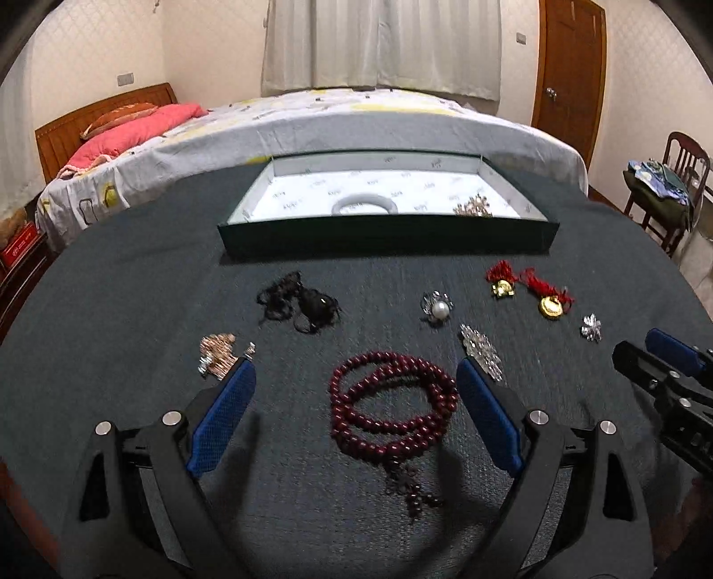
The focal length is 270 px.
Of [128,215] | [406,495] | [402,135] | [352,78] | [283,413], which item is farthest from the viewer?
[352,78]

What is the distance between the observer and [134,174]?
21.31 inches

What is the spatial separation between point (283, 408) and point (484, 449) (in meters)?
0.111

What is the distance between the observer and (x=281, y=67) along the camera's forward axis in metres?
1.371

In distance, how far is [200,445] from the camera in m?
0.060

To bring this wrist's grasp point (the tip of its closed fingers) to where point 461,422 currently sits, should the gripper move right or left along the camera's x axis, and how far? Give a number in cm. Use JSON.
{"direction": "right", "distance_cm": 5.6}

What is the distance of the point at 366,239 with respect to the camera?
0.228 metres

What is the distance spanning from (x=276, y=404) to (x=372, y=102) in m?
0.847

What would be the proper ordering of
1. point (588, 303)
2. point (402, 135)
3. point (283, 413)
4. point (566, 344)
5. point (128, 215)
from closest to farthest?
point (283, 413)
point (566, 344)
point (588, 303)
point (128, 215)
point (402, 135)

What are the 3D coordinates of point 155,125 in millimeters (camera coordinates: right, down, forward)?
(-984, -792, 893)

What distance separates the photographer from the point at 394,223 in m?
0.217

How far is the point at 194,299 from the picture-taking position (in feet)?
0.648

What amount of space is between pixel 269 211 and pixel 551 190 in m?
0.481

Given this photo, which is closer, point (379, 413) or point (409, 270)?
point (379, 413)

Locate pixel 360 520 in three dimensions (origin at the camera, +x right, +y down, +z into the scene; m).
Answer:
(0.002, 0.107, 0.093)

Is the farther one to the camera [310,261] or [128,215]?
[128,215]

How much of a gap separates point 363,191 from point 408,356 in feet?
0.790

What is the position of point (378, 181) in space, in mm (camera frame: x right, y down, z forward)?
(29, -145, 354)

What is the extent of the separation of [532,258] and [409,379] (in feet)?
0.601

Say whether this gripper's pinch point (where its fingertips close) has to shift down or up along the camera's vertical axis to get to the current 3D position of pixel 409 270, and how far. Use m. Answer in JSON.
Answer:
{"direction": "up", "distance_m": 0.049}

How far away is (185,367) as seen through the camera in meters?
0.152

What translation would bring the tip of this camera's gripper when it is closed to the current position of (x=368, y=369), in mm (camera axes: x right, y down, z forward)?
(7, 13, 25)

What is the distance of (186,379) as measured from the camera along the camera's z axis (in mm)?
145

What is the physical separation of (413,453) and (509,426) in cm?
6.7

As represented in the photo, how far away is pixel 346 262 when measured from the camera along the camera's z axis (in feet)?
0.743

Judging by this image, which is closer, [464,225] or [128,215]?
[464,225]

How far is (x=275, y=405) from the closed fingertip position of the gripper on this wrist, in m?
0.055
